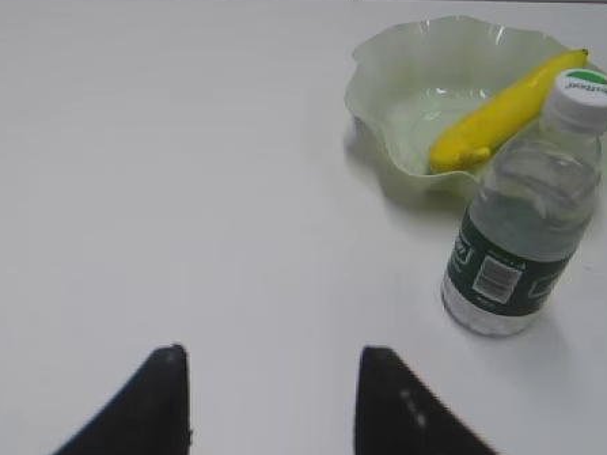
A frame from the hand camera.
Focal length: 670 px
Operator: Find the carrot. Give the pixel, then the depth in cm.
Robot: I'd need a view that shows the carrot, and this one doesn't.
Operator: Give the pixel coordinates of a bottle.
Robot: (522, 227)
